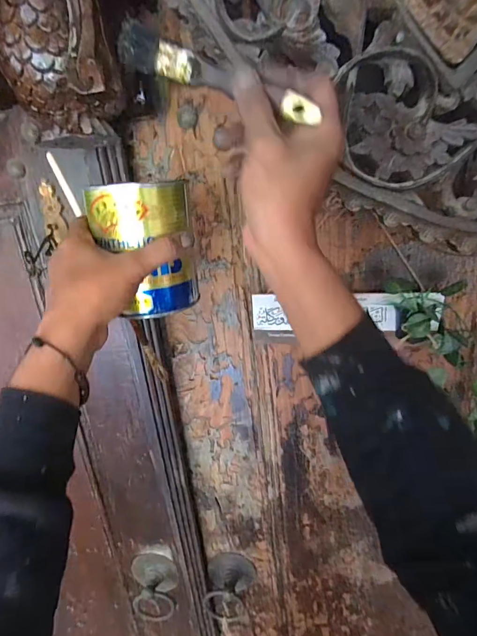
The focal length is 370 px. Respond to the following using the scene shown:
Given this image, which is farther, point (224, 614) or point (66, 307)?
point (224, 614)

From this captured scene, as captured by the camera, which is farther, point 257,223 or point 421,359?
point 421,359

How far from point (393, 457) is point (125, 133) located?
0.479m

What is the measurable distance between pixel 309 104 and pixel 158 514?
68.9cm

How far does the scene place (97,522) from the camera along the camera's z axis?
27.98 inches

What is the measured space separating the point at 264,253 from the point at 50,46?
269 millimetres

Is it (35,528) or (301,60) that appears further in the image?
(301,60)

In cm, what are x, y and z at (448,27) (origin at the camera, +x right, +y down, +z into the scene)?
(17.4, -24.0, 30.8)

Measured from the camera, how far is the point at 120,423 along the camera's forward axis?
62.6 centimetres

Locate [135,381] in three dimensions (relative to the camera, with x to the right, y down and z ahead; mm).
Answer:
(-160, 99, 576)

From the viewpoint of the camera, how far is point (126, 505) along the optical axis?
685 millimetres

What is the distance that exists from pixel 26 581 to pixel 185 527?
47.5 cm

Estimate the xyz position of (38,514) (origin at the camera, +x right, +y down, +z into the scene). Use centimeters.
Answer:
(-12.7, 12.5, 23.6)

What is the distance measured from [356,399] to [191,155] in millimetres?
378

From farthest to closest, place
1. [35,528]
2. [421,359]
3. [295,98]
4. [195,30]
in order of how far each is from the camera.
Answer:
[421,359] → [195,30] → [295,98] → [35,528]

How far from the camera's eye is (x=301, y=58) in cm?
33.3

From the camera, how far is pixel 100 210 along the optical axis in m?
0.326

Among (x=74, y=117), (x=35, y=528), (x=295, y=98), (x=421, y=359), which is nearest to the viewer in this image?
(x=35, y=528)

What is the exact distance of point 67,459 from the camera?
277mm

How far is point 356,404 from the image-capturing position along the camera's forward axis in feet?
0.893

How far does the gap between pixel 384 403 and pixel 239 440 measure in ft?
1.299

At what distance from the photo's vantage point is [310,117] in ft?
0.885

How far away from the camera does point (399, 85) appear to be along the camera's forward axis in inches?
12.97
